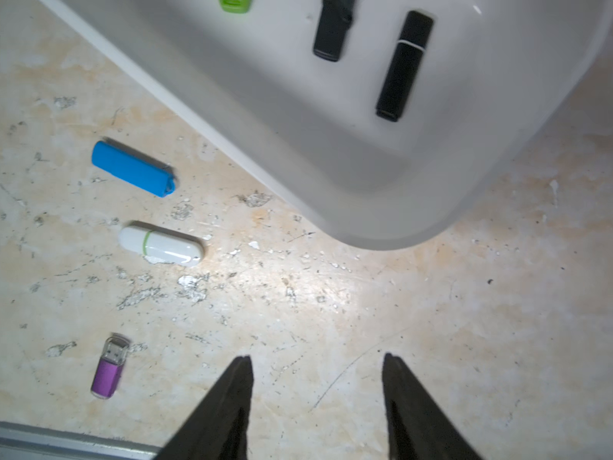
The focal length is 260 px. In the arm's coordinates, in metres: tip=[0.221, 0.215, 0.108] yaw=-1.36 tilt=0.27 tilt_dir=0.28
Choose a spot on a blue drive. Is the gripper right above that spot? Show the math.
Blue drive: pixel (146, 176)
Going straight down, the gripper lands at: (310, 271)
Error right in the picture ≈ -0.111 m
Error up in the picture ≈ 0.066 m
Picture right, in the arm's axes = (cos(yaw), sin(yaw)) = (cos(-1.36), sin(-1.36)) = (0.209, -0.978)
Picture up, in the arm's axes = (-sin(yaw), cos(yaw)) = (0.978, 0.209)
Move = error right × picture right + error up × picture up = -0.111 × (0.209, -0.978) + 0.066 × (0.978, 0.209) = (0.041, 0.122) m
Goal = tip + move = (0.221, 0.215) + (0.041, 0.122) = (0.262, 0.337) m
Length of the move = √(0.041² + 0.122²) = 0.129 m
Lined up (within 0.02 m)? 0.129 ≥ 0.02, so no
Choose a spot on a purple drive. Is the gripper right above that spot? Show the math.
Purple drive: pixel (113, 357)
Going straight down, the gripper lands at: (310, 271)
Error right in the picture ≈ -0.157 m
Error up in the picture ≈ -0.068 m
Picture right, in the arm's axes = (cos(yaw), sin(yaw)) = (cos(-1.36), sin(-1.36)) = (0.209, -0.978)
Picture up, in the arm's axes = (-sin(yaw), cos(yaw)) = (0.978, 0.209)
Move = error right × picture right + error up × picture up = -0.157 × (0.209, -0.978) + (-0.068) × (0.978, 0.209) = (-0.099, 0.139) m
Goal = tip + move = (0.221, 0.215) + (-0.099, 0.139) = (0.122, 0.354) m
Length of the move = √((-0.099)² + 0.139²) = 0.171 m
Lined up (within 0.02 m)? 0.171 ≥ 0.02, so no
